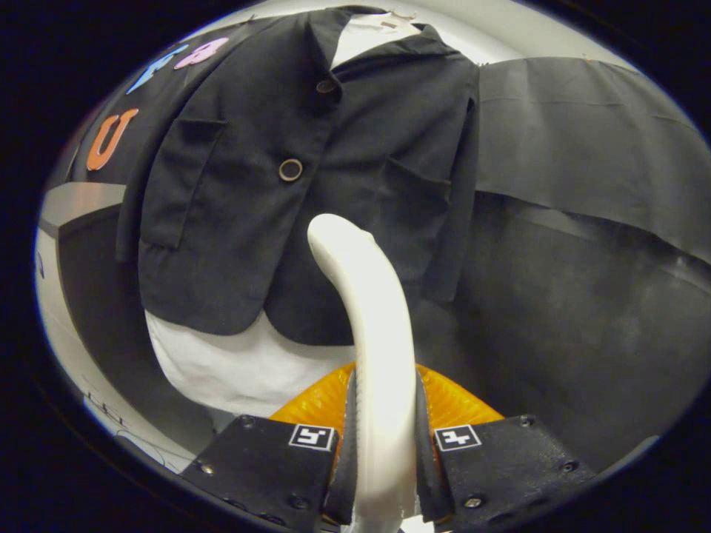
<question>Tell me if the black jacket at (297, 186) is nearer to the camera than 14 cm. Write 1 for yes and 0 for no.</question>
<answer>0</answer>
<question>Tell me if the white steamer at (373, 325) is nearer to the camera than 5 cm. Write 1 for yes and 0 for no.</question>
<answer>0</answer>
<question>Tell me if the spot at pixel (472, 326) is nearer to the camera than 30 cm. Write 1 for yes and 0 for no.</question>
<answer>0</answer>
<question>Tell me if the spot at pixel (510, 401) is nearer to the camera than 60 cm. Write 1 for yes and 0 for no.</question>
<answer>1</answer>
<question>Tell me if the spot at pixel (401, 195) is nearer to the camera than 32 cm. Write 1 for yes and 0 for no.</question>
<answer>1</answer>
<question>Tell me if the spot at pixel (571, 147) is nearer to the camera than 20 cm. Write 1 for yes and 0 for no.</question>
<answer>0</answer>
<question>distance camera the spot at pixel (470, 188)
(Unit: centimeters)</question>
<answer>28.8</answer>
